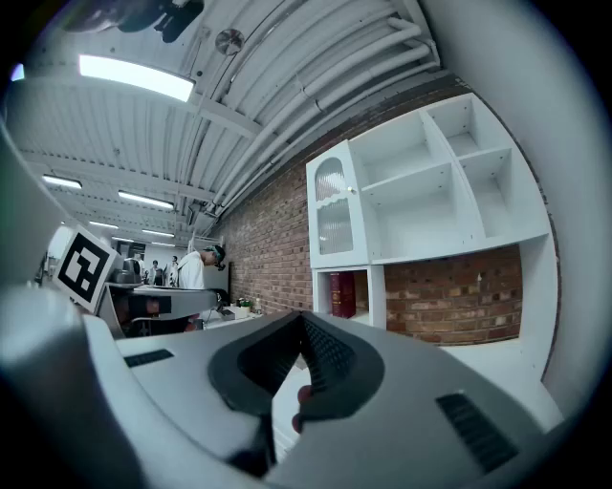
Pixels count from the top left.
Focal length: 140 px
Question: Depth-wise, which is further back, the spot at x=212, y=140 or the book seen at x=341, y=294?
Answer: The spot at x=212, y=140 is the farther one.

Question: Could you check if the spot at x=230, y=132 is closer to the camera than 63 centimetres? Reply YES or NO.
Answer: NO

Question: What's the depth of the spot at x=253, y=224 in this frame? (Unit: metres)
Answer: Its depth is about 1.95 metres.

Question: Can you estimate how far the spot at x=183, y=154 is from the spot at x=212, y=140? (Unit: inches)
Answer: It comes to 21 inches.

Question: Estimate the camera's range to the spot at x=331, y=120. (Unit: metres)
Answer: I'd say 1.18 metres.

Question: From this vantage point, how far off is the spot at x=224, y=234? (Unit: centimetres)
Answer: I'd estimate 294 centimetres.

